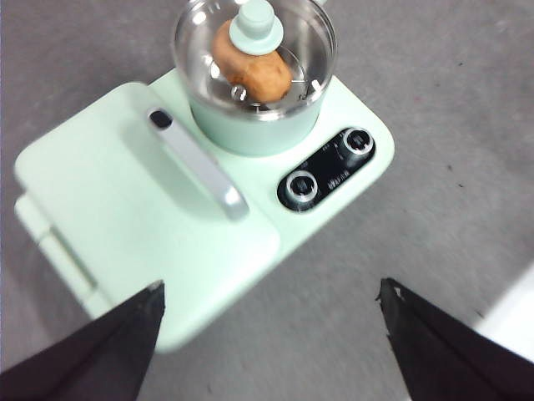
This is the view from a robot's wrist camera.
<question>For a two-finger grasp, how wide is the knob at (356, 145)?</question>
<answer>A grasp on the knob at (356, 145) requires a jaw opening of about 3.8 centimetres.</answer>
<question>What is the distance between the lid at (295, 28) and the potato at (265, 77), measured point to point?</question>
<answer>Measured in 3D, the distance from the lid at (295, 28) to the potato at (265, 77) is 7.4 centimetres.</answer>
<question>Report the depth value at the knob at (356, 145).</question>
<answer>Measured from the camera, the knob at (356, 145) is 42.2 centimetres away.</answer>
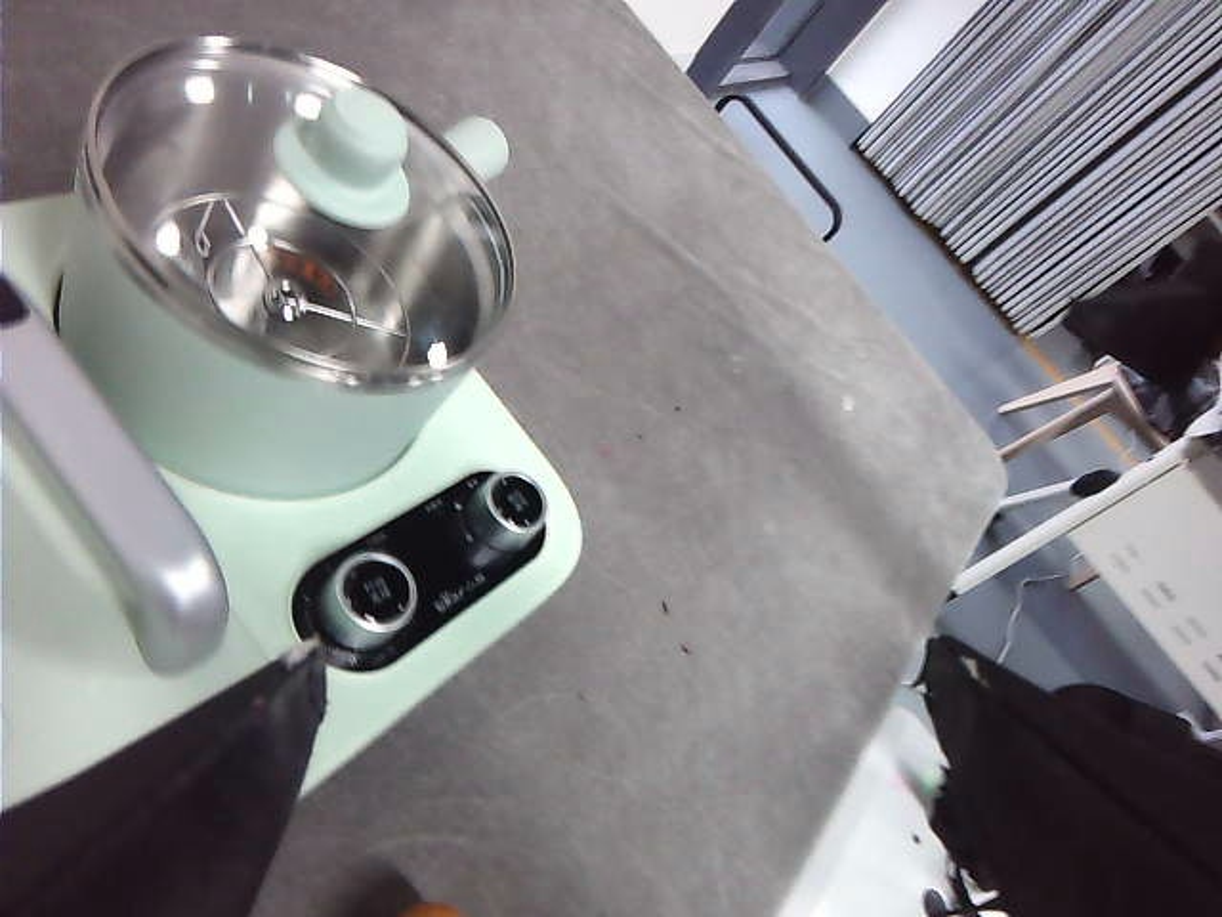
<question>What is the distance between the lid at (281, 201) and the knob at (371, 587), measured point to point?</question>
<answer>Measured in 3D, the distance from the lid at (281, 201) to the knob at (371, 587) is 14.7 centimetres.</answer>
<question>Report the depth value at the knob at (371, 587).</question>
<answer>Measured from the camera, the knob at (371, 587) is 33.9 centimetres away.</answer>
